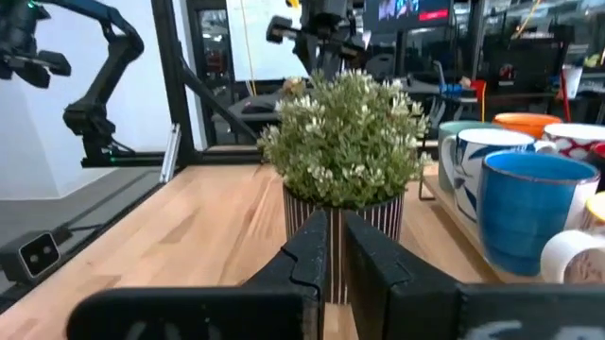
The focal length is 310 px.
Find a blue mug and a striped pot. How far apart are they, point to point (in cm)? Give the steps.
Blue mug: pixel (539, 185), depth ~ 24.4 cm
Striped pot: pixel (383, 213), depth ~ 28.4 cm
Offset across the image ~ 11.9 cm
Depth offset = 28.4 - 24.4 = 4.0 cm
Distance = sqrt(offset across the image**2 + depth offset**2) = sqrt(11.9**2 + 4.0**2) = 12.6 cm
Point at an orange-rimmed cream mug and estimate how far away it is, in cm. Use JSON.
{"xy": [527, 123], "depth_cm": 43.8}
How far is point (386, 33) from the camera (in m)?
1.32
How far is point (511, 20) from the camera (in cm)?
239.7
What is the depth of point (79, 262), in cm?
40.9
